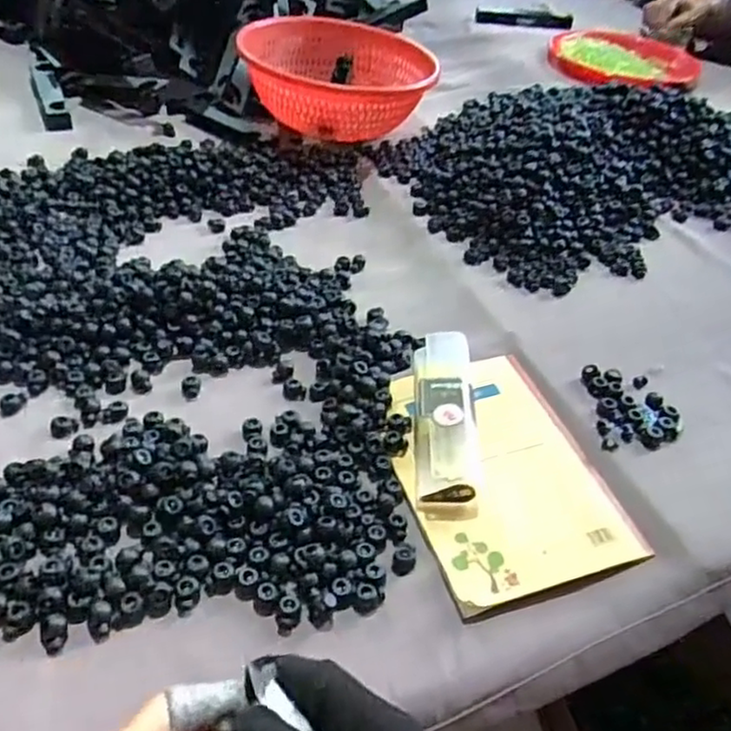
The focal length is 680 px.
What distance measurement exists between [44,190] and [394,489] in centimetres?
54.9

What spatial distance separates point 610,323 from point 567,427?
0.165m

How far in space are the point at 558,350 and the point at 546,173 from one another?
10.19 inches

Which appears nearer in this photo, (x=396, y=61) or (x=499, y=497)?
(x=499, y=497)

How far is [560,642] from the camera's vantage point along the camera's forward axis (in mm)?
427

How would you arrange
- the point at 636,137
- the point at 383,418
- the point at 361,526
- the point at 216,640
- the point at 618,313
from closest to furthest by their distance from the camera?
the point at 216,640 → the point at 361,526 → the point at 383,418 → the point at 618,313 → the point at 636,137

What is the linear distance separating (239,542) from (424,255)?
40.3 centimetres

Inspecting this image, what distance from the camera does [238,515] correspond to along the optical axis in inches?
18.00

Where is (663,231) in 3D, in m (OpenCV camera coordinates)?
(0.351, -0.158, 0.803)

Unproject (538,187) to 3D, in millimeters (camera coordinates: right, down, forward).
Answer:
(193, -199, 760)

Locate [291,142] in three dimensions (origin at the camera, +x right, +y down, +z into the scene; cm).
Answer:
(-10.2, -30.7, 93.8)

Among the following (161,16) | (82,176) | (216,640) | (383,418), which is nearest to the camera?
(216,640)

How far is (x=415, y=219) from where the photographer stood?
780 mm

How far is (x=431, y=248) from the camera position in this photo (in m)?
0.745

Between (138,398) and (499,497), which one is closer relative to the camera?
(499,497)

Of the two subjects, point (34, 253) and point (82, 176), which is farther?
point (82, 176)

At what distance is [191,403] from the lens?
554mm

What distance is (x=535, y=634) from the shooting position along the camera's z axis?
429 mm

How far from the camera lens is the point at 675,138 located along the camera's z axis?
0.912 meters

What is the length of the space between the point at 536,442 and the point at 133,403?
323 millimetres

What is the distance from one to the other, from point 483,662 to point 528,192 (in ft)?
1.677

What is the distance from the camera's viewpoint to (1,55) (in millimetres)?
1129

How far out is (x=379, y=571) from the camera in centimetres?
44.1
